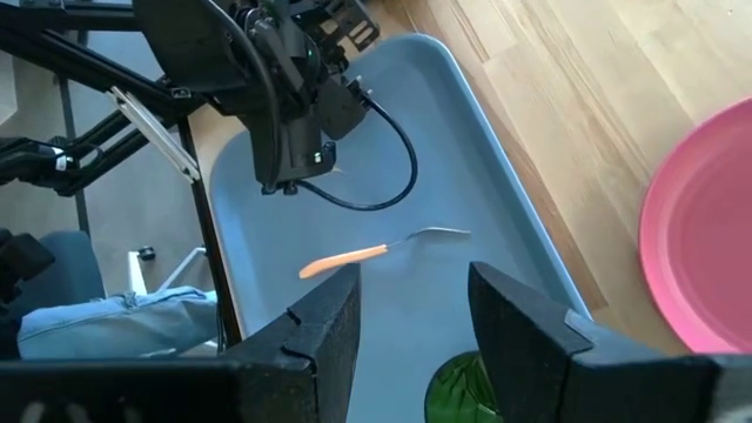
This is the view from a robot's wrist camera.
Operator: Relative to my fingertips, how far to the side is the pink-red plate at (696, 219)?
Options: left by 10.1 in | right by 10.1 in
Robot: right by 10.1 in
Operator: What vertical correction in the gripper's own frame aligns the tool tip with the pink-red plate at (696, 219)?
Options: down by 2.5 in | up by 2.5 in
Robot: down by 2.5 in
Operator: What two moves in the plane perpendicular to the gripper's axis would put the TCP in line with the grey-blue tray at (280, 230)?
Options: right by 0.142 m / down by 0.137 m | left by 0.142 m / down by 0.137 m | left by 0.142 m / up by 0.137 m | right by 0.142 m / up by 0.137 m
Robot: left by 0.142 m / down by 0.137 m
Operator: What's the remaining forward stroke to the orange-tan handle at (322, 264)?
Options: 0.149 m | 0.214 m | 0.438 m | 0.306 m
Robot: 0.306 m
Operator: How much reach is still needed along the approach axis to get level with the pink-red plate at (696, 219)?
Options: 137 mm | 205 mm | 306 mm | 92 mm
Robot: 205 mm
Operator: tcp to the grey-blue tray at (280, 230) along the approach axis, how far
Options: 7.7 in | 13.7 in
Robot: 13.7 in
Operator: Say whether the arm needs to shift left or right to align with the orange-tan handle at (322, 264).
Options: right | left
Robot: left
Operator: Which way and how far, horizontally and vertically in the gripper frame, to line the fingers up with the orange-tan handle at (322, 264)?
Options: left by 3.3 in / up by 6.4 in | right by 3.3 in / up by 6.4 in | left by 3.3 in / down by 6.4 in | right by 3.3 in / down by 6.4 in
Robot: left by 3.3 in / down by 6.4 in
